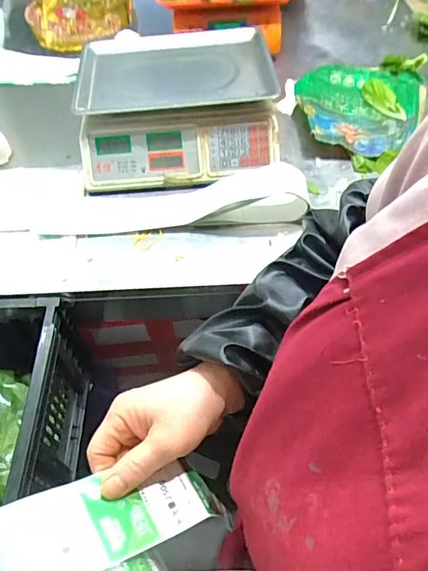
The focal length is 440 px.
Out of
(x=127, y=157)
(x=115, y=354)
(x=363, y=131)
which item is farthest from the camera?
(x=115, y=354)

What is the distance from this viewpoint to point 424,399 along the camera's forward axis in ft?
0.656

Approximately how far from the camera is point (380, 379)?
0.715 feet

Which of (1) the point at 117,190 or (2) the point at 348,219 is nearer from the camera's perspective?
(2) the point at 348,219

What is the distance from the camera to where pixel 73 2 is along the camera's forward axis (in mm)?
1130

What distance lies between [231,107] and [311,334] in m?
0.559

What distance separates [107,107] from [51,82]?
0.324m

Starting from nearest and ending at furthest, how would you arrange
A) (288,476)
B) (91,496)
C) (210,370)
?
(288,476)
(91,496)
(210,370)

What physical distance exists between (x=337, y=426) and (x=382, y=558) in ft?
0.211

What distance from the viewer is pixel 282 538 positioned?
235 millimetres

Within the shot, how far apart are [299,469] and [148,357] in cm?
83.6

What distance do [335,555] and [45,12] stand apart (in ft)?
4.038

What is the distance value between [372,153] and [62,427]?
2.202 feet

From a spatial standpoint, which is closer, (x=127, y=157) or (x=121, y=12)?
(x=127, y=157)

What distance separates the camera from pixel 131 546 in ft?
0.931

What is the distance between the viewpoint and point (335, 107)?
0.856 m

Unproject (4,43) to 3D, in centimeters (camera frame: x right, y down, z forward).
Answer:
(-50.7, -58.5, 109.5)

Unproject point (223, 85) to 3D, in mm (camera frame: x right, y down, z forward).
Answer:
(15, -335, 750)

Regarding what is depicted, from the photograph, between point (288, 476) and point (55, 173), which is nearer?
point (288, 476)

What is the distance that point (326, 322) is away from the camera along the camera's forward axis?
256 millimetres

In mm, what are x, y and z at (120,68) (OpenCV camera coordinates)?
(-161, -374, 776)

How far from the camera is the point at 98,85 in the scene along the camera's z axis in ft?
2.377

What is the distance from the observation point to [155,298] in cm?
62.3
